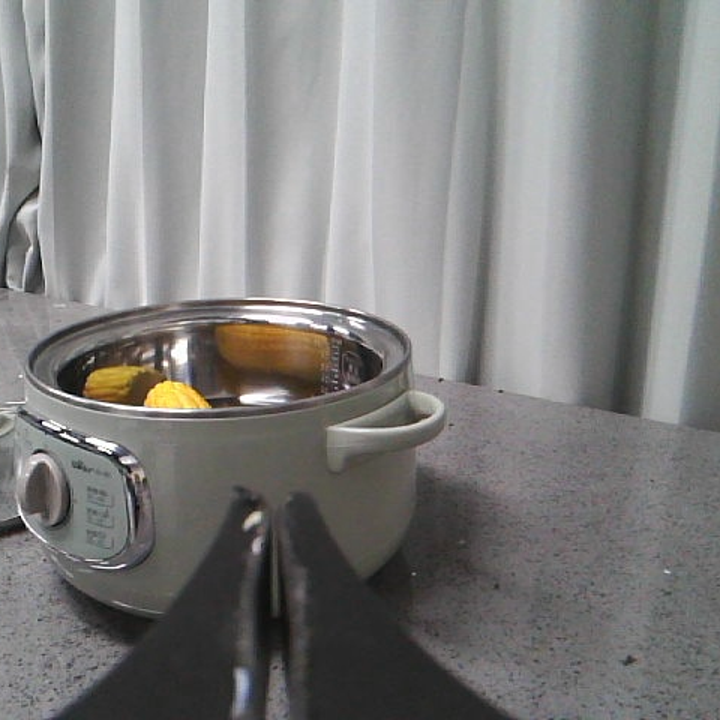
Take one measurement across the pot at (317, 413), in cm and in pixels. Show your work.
Real size ~ 23.0 cm
Edge pixels: (17, 484), (443, 408)
Size in pixels = sqrt((443 - 17)**2 + (484 - 408)**2) = 433 px
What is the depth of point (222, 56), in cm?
85.3
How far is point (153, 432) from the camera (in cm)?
34.7
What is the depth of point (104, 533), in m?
0.366
